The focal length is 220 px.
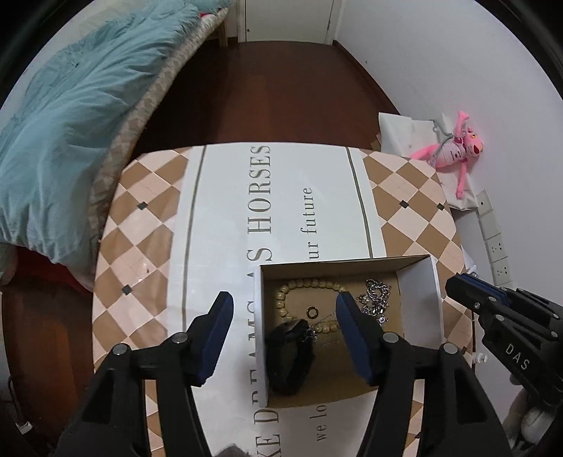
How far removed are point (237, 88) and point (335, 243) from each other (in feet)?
4.165

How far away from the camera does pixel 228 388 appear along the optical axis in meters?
0.192

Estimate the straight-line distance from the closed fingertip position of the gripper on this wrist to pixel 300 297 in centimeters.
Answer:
10.8

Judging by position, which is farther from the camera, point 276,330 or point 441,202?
point 441,202

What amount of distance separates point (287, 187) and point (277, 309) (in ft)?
0.517

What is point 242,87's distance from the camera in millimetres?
1065

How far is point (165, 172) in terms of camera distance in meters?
0.281

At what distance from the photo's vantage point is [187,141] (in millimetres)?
882

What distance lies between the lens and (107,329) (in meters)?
0.196

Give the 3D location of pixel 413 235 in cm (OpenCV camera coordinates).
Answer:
(18.8, -0.5, 27.2)

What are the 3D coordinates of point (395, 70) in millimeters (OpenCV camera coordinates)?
(661, -996, 846)

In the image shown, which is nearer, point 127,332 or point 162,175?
point 127,332

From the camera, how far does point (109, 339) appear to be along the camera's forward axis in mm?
192

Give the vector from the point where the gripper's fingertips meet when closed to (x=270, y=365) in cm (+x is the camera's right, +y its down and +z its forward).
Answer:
(-1.1, 7.6, 3.7)

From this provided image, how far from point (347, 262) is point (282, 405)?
5.22 inches

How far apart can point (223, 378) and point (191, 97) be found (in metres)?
1.378

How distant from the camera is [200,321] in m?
0.088

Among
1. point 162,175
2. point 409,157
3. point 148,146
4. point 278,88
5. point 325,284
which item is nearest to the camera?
point 325,284

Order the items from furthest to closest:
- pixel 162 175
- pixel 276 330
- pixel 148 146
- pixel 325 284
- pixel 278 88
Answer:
pixel 278 88, pixel 148 146, pixel 162 175, pixel 325 284, pixel 276 330

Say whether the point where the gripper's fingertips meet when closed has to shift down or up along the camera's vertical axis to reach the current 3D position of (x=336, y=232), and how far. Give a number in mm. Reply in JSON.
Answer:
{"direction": "up", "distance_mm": 43}

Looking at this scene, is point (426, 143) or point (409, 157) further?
point (426, 143)

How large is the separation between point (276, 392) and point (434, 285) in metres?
0.185

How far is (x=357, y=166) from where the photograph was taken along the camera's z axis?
307 mm

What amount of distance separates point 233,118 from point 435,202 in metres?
0.989

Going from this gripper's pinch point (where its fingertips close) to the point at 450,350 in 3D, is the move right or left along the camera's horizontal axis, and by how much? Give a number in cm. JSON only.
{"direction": "right", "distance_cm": 6.7}

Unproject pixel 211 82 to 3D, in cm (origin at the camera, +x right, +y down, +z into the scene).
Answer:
(-46.5, -101.9, 107.8)

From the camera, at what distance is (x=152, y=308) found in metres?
0.215
